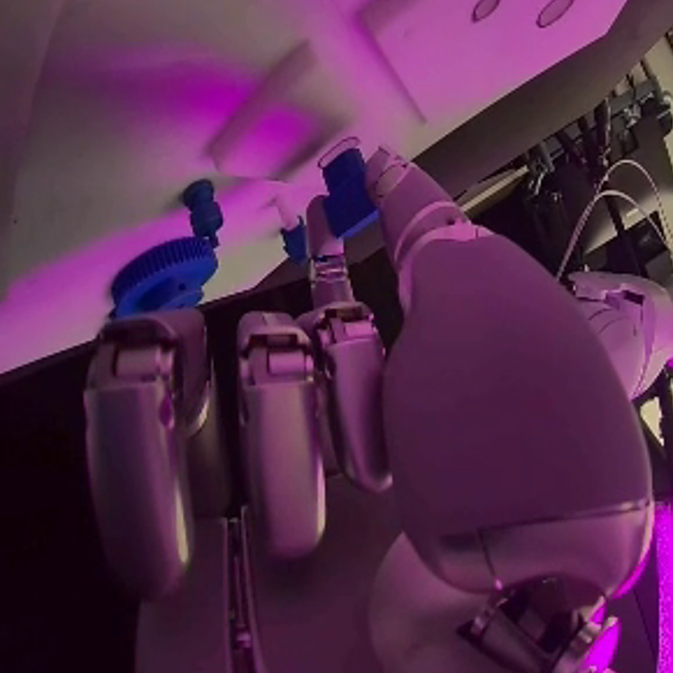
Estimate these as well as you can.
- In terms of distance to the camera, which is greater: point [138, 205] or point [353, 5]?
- point [138, 205]
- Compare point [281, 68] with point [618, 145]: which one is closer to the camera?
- point [281, 68]
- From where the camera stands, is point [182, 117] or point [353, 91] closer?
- point [182, 117]
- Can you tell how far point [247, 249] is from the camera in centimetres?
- 22.3 cm
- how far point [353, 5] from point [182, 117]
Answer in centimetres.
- 5.8 cm
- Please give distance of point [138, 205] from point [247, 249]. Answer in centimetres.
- 11.8 cm
